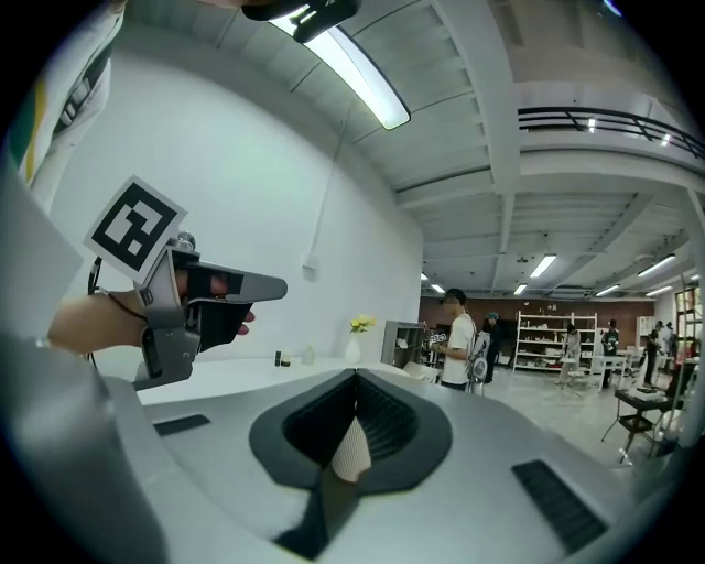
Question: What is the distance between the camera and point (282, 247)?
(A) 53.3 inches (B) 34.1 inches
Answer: (B) 34.1 inches

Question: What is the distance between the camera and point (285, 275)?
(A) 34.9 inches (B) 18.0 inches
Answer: (A) 34.9 inches

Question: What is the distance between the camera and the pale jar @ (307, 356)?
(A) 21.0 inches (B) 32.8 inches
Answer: (B) 32.8 inches

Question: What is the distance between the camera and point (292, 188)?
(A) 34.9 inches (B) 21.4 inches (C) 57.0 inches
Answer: (A) 34.9 inches

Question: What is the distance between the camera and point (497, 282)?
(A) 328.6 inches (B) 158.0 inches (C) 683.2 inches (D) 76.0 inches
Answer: (B) 158.0 inches

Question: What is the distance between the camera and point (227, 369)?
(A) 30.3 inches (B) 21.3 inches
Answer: (B) 21.3 inches

